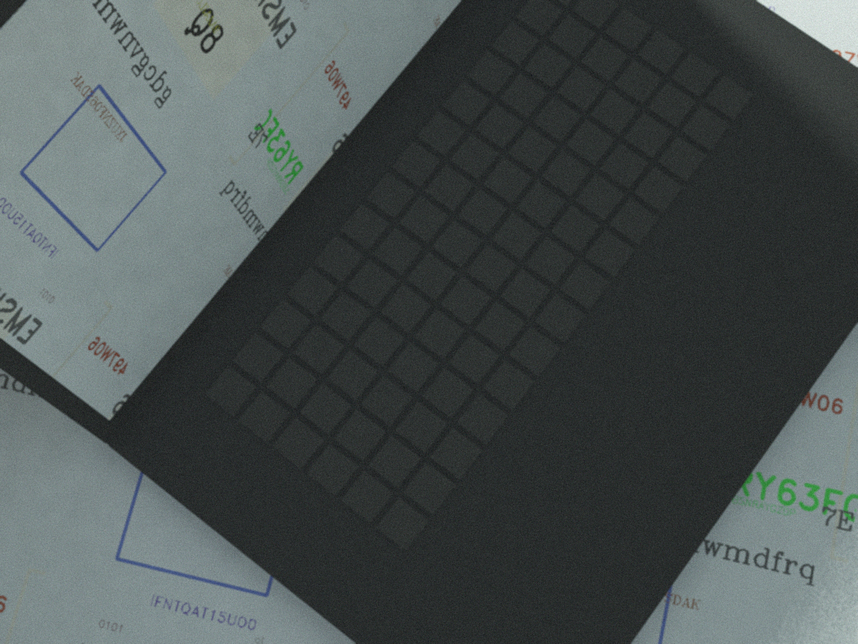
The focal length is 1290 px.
The camera sees the laptop at (431, 282) at a depth of 22.7 inches.
The surface at (445, 159) appears at a camera distance of 23.3 inches.
The camera is separated from the surface at (244, 103) by 20.1 inches.
Along the camera's viewing axis, the surface at (149, 290) is 20.7 inches out.
